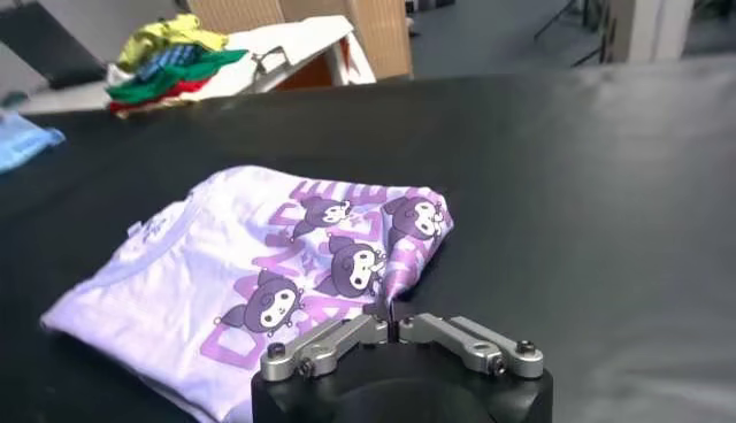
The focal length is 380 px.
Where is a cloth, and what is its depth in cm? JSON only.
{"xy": [136, 91], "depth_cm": 79.3}
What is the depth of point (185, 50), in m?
0.828
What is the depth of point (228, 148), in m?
0.517
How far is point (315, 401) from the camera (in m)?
0.128
